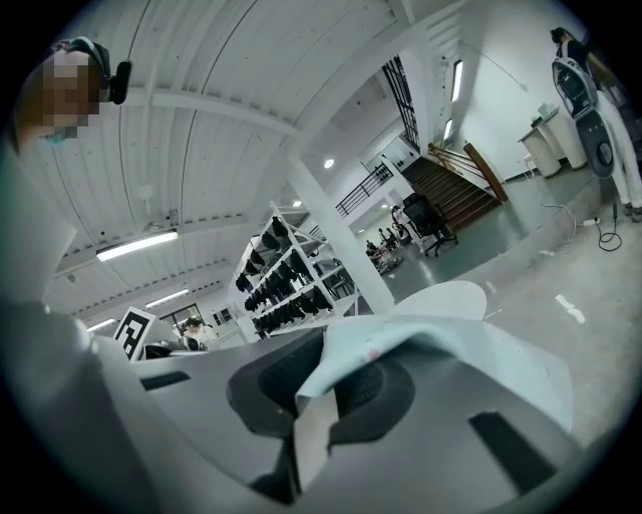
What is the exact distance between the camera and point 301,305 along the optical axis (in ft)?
5.22

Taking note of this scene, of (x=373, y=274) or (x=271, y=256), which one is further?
(x=271, y=256)

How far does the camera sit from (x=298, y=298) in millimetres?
1680

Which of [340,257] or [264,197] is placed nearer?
[340,257]

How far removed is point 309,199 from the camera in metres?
1.83

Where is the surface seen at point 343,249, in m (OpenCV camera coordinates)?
(0.211, -0.061, 1.739)

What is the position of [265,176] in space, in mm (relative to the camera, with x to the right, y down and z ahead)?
(-965, -1266, 2205)

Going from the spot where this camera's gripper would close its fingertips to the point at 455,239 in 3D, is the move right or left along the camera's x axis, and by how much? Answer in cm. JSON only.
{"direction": "right", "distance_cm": 210.1}

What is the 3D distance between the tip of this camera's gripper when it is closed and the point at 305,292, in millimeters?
1533

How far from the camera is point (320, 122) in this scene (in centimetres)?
157.8

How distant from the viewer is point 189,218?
1.97m

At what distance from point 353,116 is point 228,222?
21.176 ft

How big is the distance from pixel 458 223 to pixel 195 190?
4.55m

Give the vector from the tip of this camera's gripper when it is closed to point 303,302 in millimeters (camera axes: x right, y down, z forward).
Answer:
(-224, 455, 1457)

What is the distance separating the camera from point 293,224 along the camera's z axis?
2071 millimetres

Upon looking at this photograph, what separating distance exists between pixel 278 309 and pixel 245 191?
6.563 ft

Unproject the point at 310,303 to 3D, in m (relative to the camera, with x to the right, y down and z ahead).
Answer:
(-0.155, 0.513, 1.548)

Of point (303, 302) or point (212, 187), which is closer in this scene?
point (303, 302)

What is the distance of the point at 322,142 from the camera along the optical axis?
5.60 metres

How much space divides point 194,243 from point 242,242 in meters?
1.10

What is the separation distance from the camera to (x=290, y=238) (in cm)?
149.3

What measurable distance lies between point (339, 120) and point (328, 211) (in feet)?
19.31

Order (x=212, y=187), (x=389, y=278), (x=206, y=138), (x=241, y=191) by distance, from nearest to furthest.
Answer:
(x=206, y=138) < (x=212, y=187) < (x=241, y=191) < (x=389, y=278)

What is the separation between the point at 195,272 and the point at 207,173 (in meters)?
3.05

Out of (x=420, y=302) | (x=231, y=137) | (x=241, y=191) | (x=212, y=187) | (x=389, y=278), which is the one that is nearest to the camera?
(x=420, y=302)

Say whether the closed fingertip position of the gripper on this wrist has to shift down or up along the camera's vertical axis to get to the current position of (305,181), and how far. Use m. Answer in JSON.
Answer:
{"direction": "up", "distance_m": 0.988}

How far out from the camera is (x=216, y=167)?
5.193 ft
